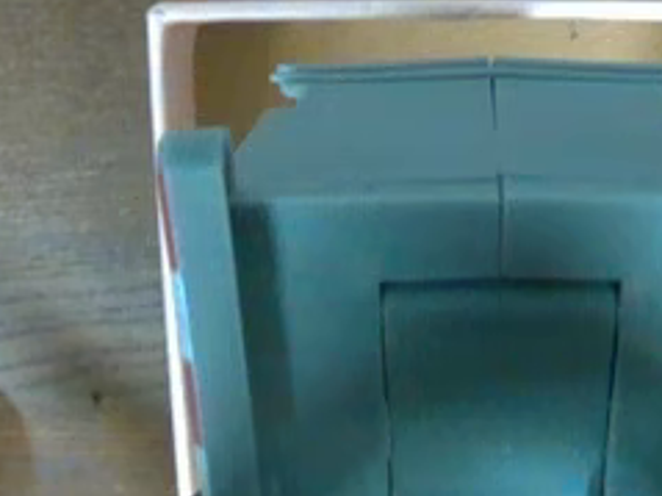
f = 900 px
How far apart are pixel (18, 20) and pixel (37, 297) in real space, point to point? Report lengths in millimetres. 75 millimetres.
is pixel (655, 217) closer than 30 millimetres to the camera No.
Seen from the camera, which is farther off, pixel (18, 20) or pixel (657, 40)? Pixel (18, 20).
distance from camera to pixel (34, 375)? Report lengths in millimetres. 270 millimetres.
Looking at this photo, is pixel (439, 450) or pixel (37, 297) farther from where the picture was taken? Pixel (37, 297).
